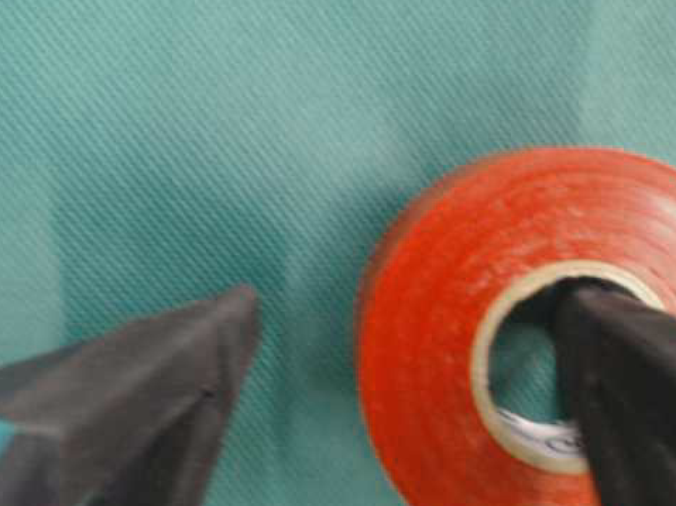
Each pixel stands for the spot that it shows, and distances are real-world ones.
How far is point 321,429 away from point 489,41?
76 millimetres

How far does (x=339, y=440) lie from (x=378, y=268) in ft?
0.120

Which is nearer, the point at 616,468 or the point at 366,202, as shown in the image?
the point at 616,468

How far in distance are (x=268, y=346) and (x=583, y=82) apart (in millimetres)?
74

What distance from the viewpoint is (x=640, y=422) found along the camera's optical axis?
0.109 m

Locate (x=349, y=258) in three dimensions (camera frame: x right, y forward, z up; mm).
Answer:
(2, 160, -1)

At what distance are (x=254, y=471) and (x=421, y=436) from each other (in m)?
0.035

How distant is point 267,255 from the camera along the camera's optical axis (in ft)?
0.521

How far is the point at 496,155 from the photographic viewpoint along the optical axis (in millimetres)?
154

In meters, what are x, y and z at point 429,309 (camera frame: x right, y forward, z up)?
(0.015, 0.144, -0.009)

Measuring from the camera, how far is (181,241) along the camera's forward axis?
0.157 m

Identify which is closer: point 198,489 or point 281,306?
point 198,489

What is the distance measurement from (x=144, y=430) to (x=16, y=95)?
68 mm

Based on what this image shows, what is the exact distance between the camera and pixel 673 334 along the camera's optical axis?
0.125 m

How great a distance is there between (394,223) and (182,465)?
0.055 metres

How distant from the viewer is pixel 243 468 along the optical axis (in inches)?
6.45

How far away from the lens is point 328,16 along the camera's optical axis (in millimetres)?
156

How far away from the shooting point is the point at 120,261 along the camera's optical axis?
6.17 inches

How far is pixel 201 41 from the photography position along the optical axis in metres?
0.154

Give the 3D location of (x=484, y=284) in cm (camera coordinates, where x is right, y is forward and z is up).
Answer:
(2.4, 14.5, -0.5)

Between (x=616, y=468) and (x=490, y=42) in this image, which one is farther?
(x=490, y=42)
